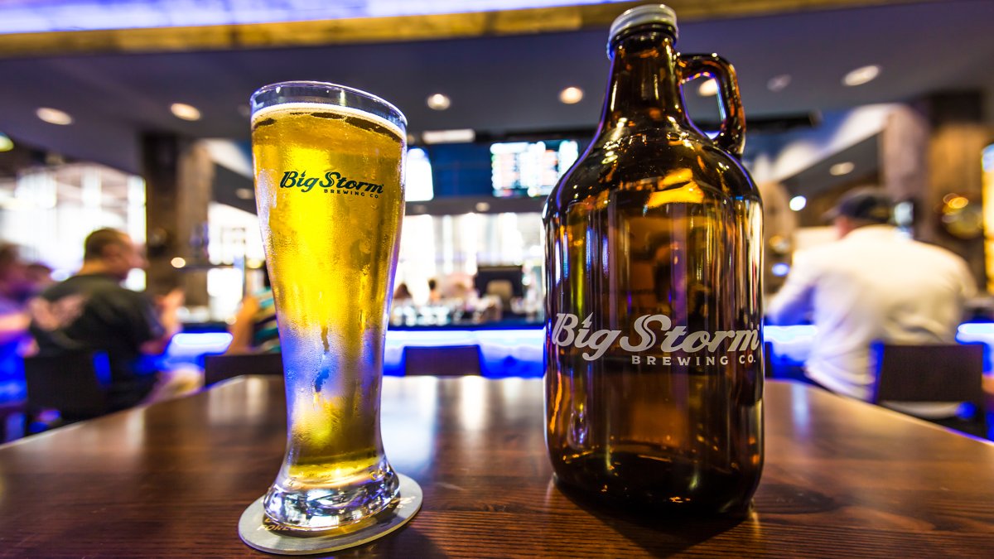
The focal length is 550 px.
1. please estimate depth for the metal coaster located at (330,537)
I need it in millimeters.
275 mm
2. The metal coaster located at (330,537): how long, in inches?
3.6 in
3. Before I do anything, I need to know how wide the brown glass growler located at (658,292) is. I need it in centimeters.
11.8 cm
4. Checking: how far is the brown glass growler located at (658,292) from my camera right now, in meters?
0.299 m
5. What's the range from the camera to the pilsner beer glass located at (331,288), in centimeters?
30.9 cm
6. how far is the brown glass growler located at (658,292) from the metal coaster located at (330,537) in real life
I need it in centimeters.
21.3 cm
